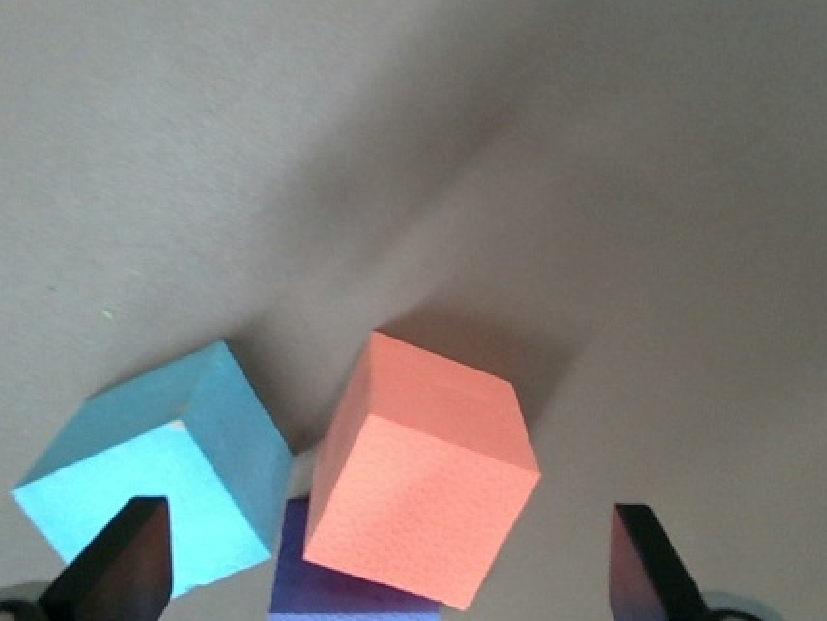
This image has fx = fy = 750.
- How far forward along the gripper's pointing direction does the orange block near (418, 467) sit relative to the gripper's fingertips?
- Approx. 69 millimetres
